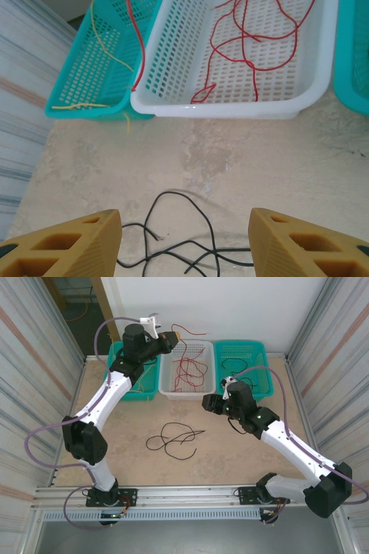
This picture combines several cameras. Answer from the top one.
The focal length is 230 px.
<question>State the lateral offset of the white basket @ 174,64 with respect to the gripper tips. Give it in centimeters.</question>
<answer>left 2.2</answer>
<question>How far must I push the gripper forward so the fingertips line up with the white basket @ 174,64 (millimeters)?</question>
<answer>356</answer>
